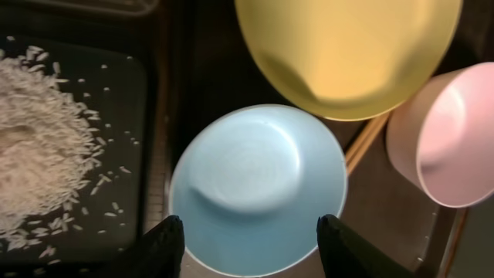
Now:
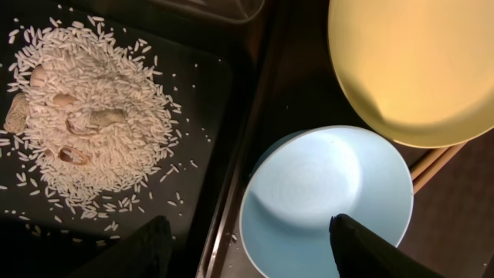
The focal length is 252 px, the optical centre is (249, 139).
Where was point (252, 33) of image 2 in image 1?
[158, 24]
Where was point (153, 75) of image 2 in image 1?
[58, 83]
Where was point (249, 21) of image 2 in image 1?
[152, 11]
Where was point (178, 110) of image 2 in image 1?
[95, 117]
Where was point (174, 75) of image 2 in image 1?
[81, 80]
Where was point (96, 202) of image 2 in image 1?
[24, 229]
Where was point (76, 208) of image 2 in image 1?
[2, 240]
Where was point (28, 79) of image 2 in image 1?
out of view
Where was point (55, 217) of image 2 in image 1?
out of view
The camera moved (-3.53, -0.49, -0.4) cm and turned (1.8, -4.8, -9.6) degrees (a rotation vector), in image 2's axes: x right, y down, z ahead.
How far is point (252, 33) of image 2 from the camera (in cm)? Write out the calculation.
Match in image 1: (158, 24)
Lens distortion: small
Without the rotation = (158, 24) rotated by (-1.8, 4.8, 9.6) degrees = (201, 25)
Disparity in x = 201 - 252 = -51 px
Pixels from centre = 201 - 249 = -48 px
Depth = (focal length · move right - pixels from centre · move ahead) / disparity = (252 · (-3.53) - (-48) · (-0.4)) / (-51) = (-889.56 - 19.2) / (-51) = -908.76 / (-51) = 17.8 cm
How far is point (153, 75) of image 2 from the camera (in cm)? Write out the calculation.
Match in image 1: (58, 83)
Lens distortion: small
Without the rotation = (58, 83) rotated by (-1.8, 4.8, 9.6) degrees = (101, 67)
Disparity in x = 101 - 153 = -52 px
Pixels from centre = 101 - 249 = -148 px
Depth = (focal length · move right - pixels from centre · move ahead) / disparity = (252 · (-3.53) - (-148) · (-0.4)) / (-52) = (-889.56 - 59.2) / (-52) = -948.76 / (-52) = 18.2 cm
